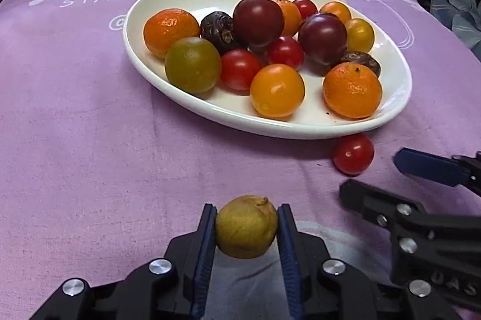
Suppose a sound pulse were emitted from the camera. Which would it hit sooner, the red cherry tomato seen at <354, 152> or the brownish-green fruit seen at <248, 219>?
the brownish-green fruit
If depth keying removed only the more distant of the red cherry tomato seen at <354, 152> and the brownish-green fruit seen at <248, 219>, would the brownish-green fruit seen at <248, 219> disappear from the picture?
no
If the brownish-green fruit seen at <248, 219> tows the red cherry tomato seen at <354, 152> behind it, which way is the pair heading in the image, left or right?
left
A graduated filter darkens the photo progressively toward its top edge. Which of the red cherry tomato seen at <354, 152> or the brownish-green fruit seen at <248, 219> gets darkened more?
the red cherry tomato
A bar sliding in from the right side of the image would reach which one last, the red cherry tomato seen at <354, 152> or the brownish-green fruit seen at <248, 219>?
the brownish-green fruit
